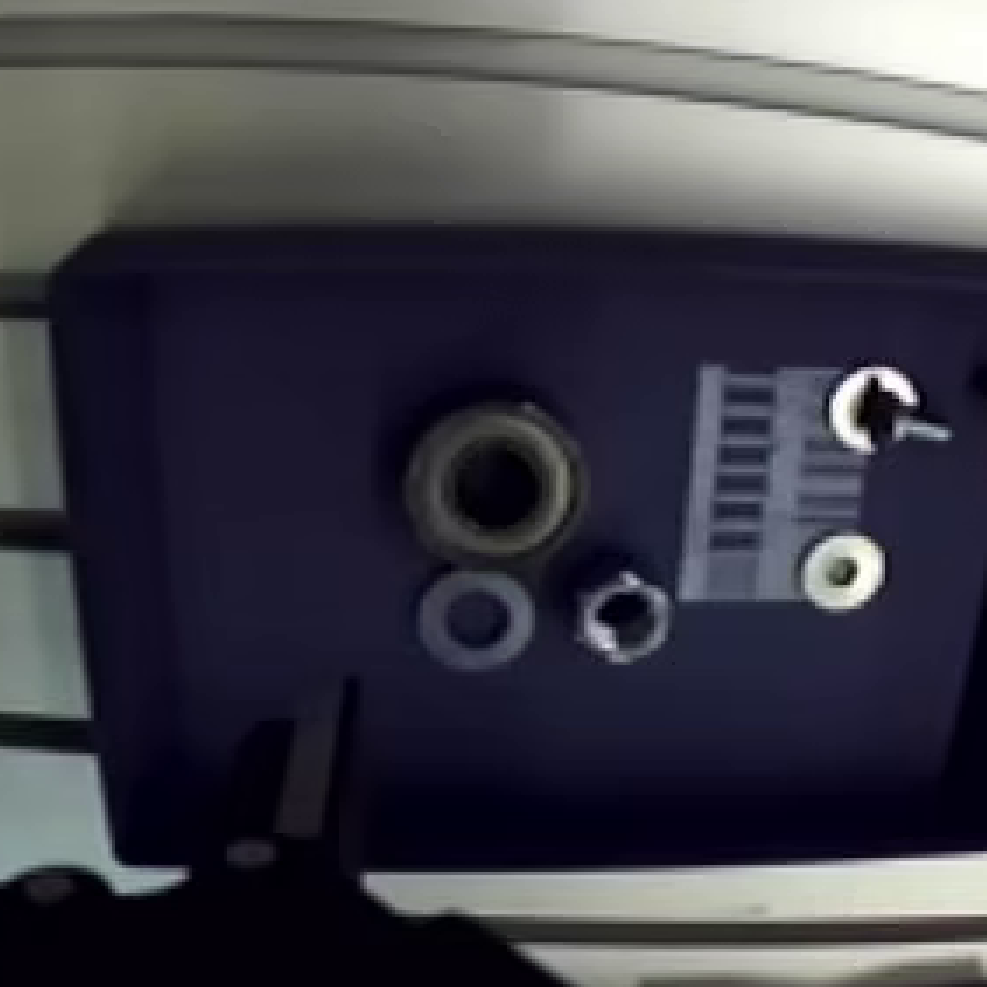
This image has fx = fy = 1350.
If I want to set a napkin beside the small washer at (x=838, y=572) on the side away from the bearing, which side of the small washer at (x=838, y=572) is that in the image, right or left?
Options: left | right
right

Reading the picture as a north-up map, is the screw at (x=876, y=407) further north than the flat washer at (x=470, y=624)?
Options: yes | no
yes

Sweeping your eyes across the image from right to left, which do you reach first, the small washer at (x=838, y=572) or the flat washer at (x=470, y=624)?
Options: the small washer | the flat washer
the small washer

